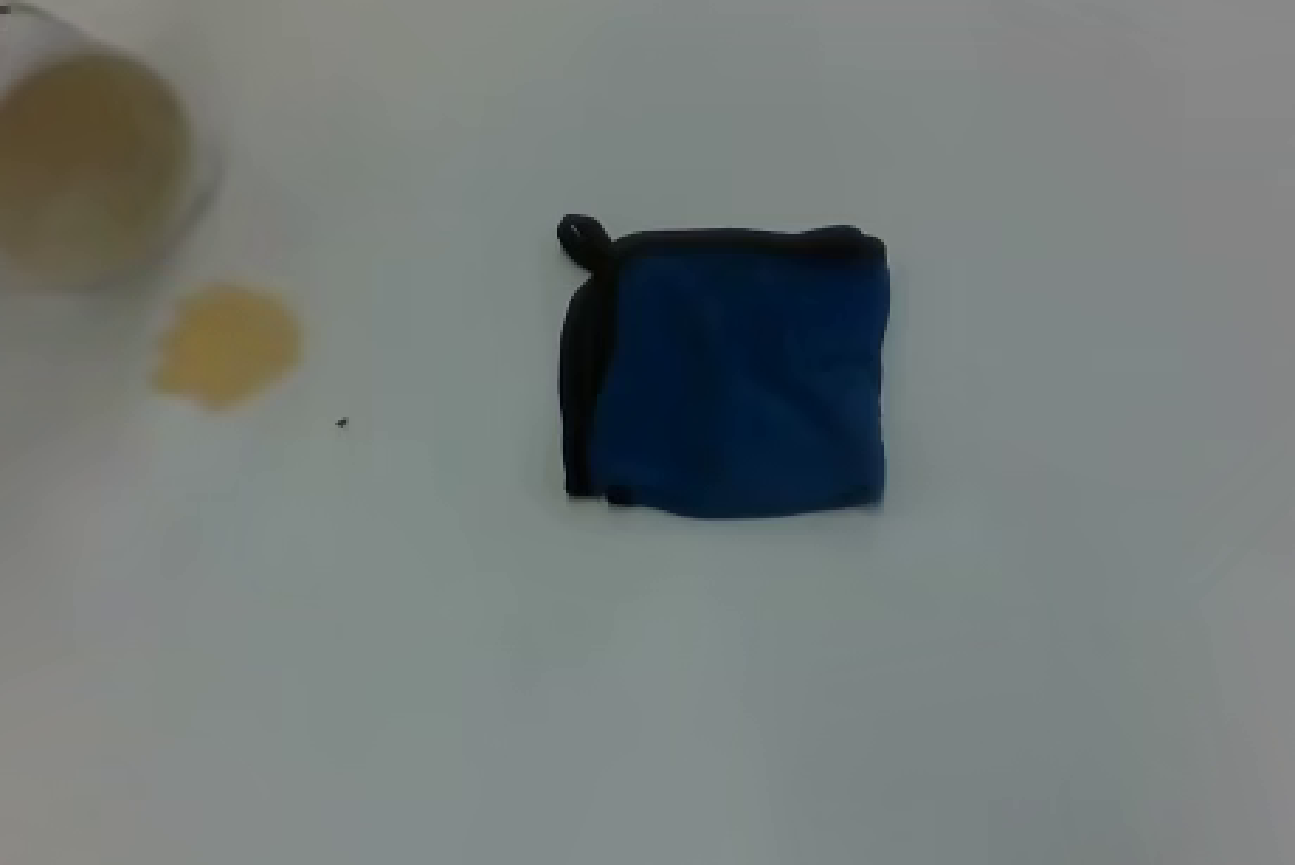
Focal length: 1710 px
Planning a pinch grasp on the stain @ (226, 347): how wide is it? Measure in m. Around 0.050 metres, I'd say.
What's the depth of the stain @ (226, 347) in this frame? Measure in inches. About 23.9 inches from the camera.
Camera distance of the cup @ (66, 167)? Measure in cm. Maybe 61.7 centimetres.
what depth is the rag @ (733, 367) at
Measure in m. The camera is 0.578 metres from the rag @ (733, 367).
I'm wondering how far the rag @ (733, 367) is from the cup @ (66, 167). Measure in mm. About 251 millimetres, straight-line.
